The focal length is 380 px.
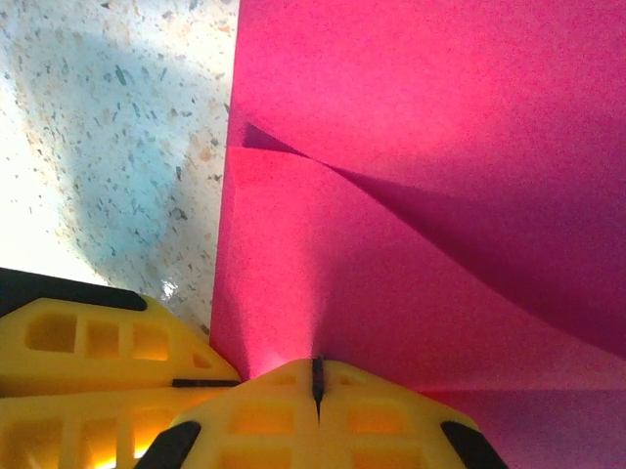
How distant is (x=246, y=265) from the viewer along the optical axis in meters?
0.10

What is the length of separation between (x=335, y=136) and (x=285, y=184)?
1.6 cm

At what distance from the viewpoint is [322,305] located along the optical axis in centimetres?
8.5

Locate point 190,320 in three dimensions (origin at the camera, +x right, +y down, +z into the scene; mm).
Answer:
(-39, 26, 120)

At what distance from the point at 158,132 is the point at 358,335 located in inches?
2.78

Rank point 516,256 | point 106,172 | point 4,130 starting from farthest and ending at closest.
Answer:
point 4,130 → point 106,172 → point 516,256

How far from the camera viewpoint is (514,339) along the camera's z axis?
6.5 cm

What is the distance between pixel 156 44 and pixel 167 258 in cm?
5.8

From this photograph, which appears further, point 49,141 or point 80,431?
point 49,141

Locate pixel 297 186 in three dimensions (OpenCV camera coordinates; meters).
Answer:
(-0.003, -0.011, 0.078)

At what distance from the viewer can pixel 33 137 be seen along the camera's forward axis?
13.7cm

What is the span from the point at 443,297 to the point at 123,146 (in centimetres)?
9.5

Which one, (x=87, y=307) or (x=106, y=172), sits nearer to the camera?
(x=87, y=307)

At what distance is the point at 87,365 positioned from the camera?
0.285 feet

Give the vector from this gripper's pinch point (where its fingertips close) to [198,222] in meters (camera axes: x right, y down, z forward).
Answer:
(-0.032, -0.039, 0.008)

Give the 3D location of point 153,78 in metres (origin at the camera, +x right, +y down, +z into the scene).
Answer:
(-0.039, -0.039, 0.093)

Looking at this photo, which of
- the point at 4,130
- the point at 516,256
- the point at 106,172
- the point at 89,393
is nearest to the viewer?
the point at 516,256

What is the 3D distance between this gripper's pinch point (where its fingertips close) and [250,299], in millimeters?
26

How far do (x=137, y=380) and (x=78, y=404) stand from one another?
1.4 cm

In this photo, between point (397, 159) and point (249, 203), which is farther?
point (249, 203)

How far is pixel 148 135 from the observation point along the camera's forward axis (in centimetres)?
10.1

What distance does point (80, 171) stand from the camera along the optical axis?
0.13m

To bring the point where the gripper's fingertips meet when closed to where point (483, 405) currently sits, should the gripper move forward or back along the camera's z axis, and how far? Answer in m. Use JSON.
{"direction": "back", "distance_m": 0.021}

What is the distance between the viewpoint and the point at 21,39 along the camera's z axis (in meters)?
0.12

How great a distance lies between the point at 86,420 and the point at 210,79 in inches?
3.03

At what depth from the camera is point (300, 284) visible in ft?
0.29

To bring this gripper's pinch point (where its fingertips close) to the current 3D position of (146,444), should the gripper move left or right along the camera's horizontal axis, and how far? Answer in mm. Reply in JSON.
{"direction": "left", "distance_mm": 41}
